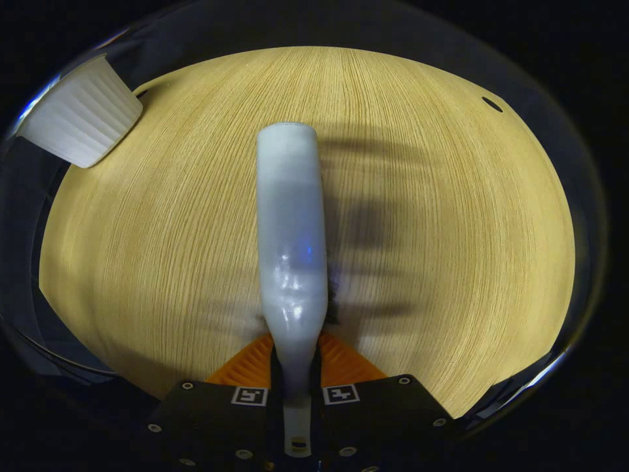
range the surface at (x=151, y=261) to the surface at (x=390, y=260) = 20 centimeters
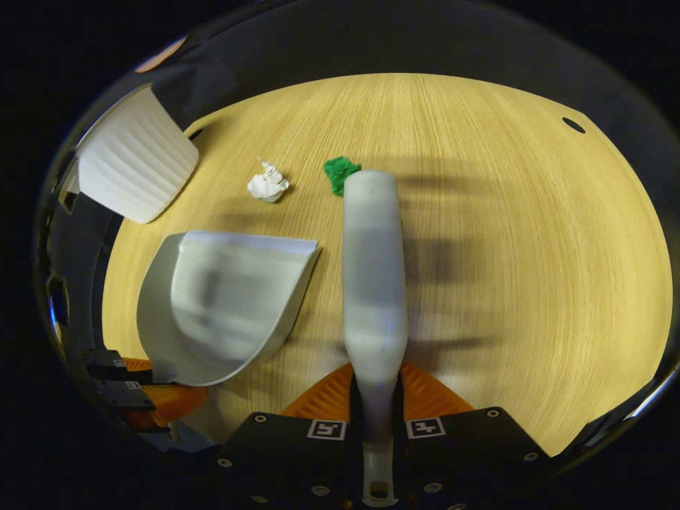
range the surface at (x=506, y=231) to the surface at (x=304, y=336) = 19 centimeters
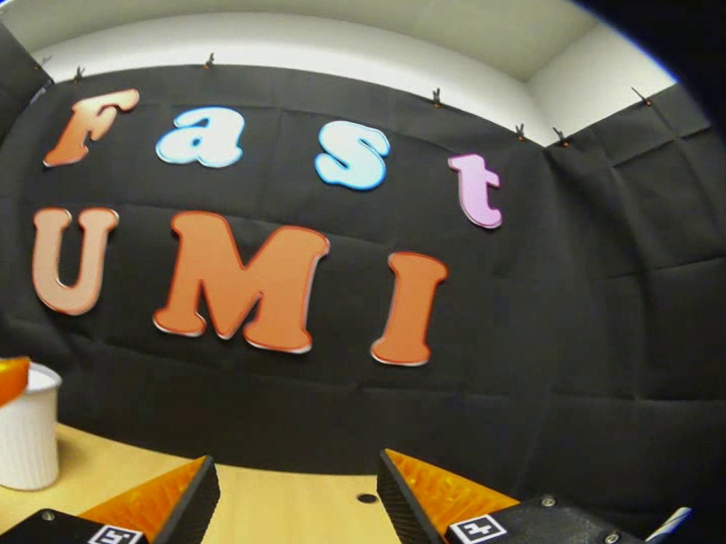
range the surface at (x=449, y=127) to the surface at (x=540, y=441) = 116 centimeters
